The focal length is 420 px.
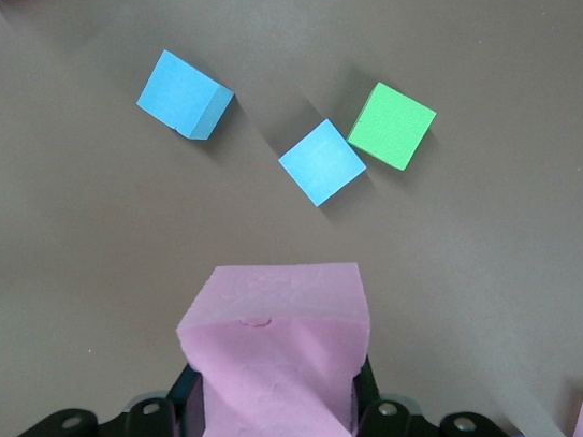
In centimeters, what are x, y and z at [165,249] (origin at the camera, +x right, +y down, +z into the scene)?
(-14.7, 3.7, 49.3)

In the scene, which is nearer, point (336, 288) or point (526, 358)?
point (336, 288)

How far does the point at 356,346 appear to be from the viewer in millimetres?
129

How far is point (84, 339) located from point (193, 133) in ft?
1.019

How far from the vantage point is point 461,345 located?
47.6 cm

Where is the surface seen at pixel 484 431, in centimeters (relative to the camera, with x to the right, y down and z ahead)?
(4.9, 5.4, 10.1)

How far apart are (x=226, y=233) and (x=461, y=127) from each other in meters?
0.282

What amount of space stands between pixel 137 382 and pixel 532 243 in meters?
0.503

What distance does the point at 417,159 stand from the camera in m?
0.444

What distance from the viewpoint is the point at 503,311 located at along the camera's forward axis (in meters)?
0.464

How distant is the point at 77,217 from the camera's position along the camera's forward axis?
49.7cm

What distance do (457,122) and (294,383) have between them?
0.380 metres

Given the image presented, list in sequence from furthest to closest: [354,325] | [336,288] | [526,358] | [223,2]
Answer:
[526,358], [223,2], [336,288], [354,325]

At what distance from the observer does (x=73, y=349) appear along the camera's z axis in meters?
0.530

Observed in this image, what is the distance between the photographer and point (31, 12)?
0.460 metres

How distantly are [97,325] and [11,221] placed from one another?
161mm

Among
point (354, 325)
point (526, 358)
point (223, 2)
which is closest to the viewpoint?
point (354, 325)

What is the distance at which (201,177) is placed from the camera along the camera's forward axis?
0.473 meters

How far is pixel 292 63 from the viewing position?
441 millimetres

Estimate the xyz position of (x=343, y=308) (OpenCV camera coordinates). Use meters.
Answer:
(0.017, 0.029, 0.134)

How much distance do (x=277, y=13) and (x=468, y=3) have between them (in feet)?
0.632

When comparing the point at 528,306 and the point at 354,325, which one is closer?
the point at 354,325

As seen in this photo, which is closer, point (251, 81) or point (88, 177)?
point (251, 81)
